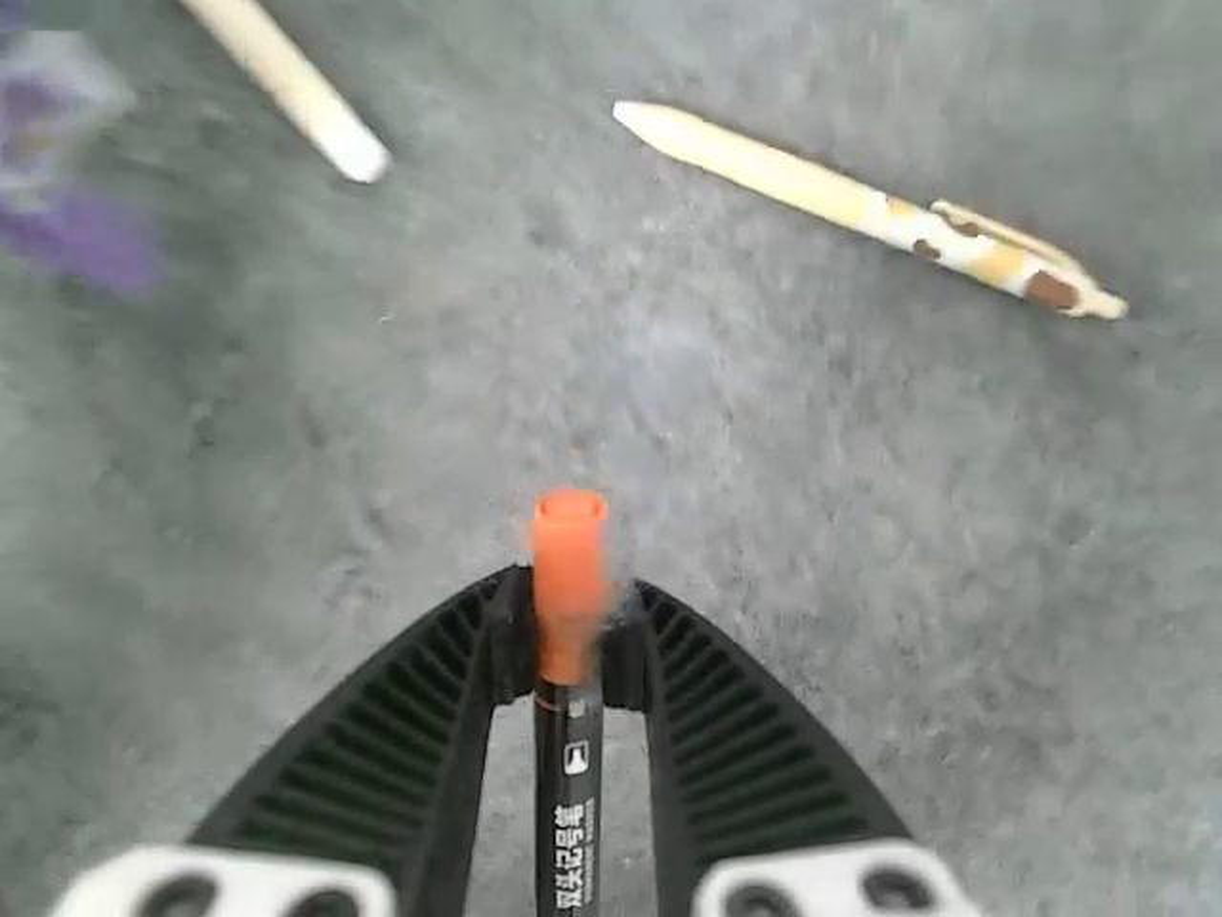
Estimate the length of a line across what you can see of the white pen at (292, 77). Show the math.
Physical size ≈ 1.3 cm
Edge pixels: (271, 97), (309, 62)
Size in the image = √((309 - 271)² + (97 - 62)²) = 52 px
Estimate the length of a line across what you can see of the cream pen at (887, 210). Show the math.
Physical size ≈ 14.8 cm
Edge pixels: (617, 101), (1126, 307)
Size in the image = √((1126 - 617)² + (307 - 101)²) = 549 px
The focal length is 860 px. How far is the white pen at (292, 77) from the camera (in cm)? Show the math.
Depth = focal length × physical size / size in the image = 860 × 1.3 / 52 = 21.5 cm
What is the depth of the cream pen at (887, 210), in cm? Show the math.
Depth = focal length × physical size / size in the image = 860 × 14.8 / 549 = 23.2 cm
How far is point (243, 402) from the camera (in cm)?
23.7
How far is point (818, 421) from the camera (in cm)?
24.3
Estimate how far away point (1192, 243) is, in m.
0.234
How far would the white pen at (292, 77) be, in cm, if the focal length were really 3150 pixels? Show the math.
Depth = focal length × physical size / size in the image = 3150 × 1.3 / 52 = 78.8 cm
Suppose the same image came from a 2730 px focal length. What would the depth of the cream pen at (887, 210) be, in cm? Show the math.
Depth = focal length × physical size / size in the image = 2730 × 14.8 / 549 = 73.6 cm
